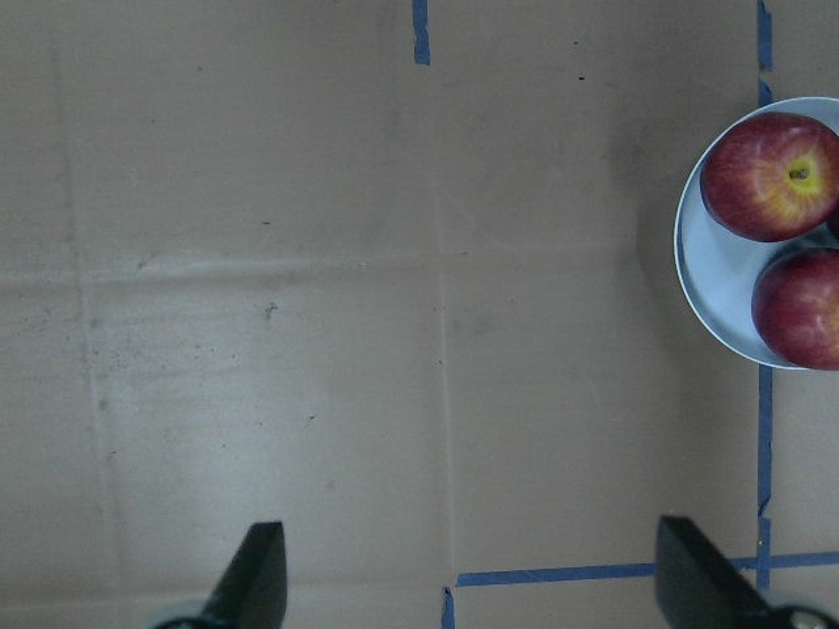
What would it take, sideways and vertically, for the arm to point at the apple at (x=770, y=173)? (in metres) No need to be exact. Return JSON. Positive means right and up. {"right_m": 0.19, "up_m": 0.12}
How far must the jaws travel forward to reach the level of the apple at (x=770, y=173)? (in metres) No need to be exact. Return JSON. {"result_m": 0.20}
